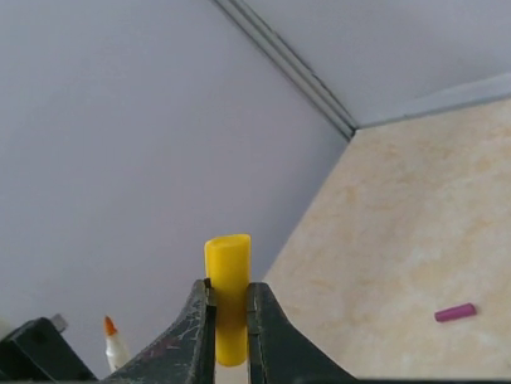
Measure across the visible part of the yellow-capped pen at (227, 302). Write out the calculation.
True size ≈ 4.0 cm
Edge pixels: (227, 236), (227, 365)
Size in pixels = 365 - 236 = 129 px
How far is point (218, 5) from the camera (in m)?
0.871
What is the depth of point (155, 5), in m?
0.822
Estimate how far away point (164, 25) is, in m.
0.829
